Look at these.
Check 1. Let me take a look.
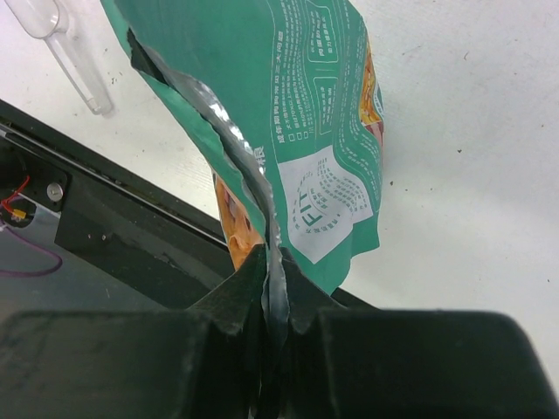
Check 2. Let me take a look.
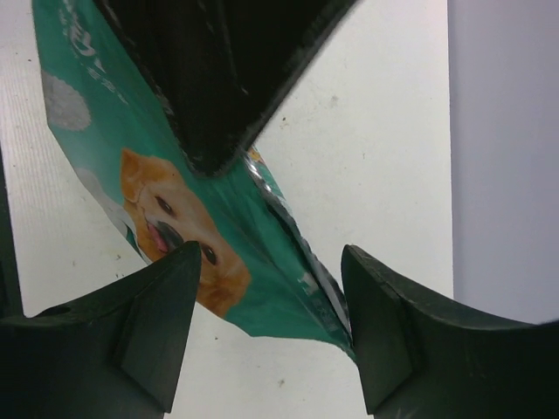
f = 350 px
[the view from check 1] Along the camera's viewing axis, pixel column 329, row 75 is 19.5 cm out.
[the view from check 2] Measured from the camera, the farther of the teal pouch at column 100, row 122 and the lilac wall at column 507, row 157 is the lilac wall.
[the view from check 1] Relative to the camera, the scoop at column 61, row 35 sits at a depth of 48.7 cm.
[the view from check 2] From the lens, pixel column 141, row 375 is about 8.5 cm away.
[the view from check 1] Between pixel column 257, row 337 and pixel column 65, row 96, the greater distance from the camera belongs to pixel column 65, row 96.
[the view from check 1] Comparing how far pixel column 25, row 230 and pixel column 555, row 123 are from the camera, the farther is pixel column 25, row 230.
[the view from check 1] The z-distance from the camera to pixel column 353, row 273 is 45.4 cm.
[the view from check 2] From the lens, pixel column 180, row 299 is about 11.8 cm away.
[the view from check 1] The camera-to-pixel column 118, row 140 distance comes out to 50.1 cm.
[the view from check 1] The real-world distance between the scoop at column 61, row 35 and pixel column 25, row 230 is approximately 32.2 cm.
